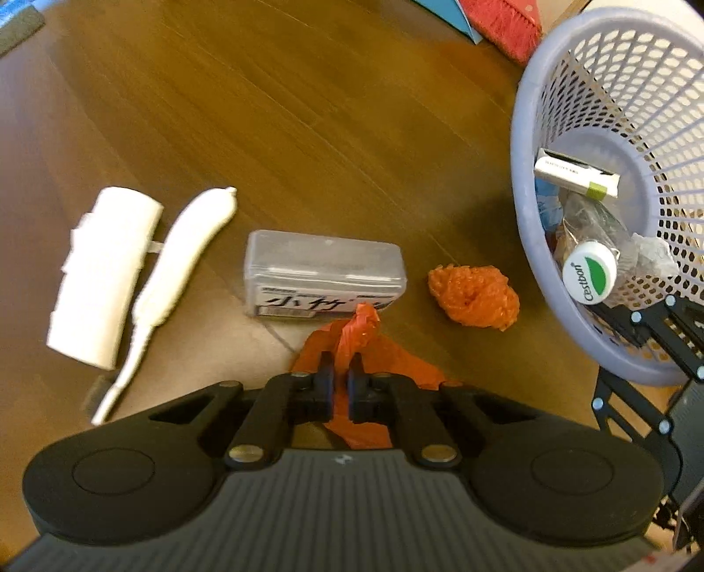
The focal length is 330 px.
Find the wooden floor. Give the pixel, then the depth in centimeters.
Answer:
(263, 109), 25.1 centimeters

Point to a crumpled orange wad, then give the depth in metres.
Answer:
(474, 295), 0.220 metres

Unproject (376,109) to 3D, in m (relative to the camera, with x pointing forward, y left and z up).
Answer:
(0.297, -0.024, 0.190)

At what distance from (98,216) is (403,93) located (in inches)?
12.89

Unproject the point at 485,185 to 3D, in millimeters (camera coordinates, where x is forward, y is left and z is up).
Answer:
(319, -141, 119)

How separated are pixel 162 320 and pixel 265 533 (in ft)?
0.575

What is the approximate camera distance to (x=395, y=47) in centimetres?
35.7

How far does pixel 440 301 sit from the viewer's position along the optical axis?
234 mm

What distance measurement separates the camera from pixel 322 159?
255 millimetres

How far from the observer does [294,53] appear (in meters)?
0.287

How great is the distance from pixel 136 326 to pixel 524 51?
0.727m

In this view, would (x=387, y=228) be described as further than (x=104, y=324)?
Yes

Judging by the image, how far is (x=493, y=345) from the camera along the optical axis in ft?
0.865

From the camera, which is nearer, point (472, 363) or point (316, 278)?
point (316, 278)

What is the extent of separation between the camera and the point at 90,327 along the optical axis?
0.498ft

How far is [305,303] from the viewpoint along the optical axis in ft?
0.595

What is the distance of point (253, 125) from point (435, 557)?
292 millimetres

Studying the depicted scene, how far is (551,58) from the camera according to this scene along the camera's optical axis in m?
0.147

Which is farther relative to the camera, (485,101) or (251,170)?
(485,101)
